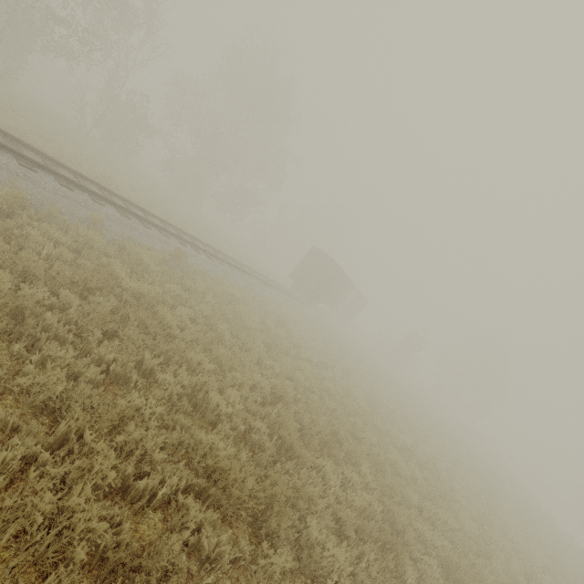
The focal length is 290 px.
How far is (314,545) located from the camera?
427 cm

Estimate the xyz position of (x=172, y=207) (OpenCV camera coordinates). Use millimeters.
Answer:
(-9381, -6599, 22828)

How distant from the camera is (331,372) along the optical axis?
43.1ft

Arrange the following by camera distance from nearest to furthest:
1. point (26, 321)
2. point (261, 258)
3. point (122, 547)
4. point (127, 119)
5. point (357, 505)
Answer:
1. point (122, 547)
2. point (26, 321)
3. point (357, 505)
4. point (127, 119)
5. point (261, 258)

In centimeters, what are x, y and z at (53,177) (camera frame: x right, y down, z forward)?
(-736, -353, 901)

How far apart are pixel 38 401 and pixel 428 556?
7.94m

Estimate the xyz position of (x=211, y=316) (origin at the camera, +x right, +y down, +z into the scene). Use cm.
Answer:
(-257, 77, 930)

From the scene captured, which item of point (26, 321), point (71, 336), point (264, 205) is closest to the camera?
point (26, 321)

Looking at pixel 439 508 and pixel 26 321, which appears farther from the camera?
pixel 439 508

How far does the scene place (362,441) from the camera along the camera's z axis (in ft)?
30.3

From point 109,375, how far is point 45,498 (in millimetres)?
2362

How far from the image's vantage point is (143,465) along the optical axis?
3.69 metres

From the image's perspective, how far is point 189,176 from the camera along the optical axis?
97.1ft

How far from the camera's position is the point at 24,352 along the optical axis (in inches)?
158

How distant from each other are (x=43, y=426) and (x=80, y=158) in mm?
16723

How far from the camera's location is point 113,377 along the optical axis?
484cm

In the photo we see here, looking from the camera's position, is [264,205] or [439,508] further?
[264,205]

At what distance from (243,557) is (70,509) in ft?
7.61

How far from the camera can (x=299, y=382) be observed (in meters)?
9.66

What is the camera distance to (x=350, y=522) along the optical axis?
5.37 metres

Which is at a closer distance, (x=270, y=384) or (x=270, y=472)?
(x=270, y=472)

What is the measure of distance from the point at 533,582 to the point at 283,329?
39.1 ft
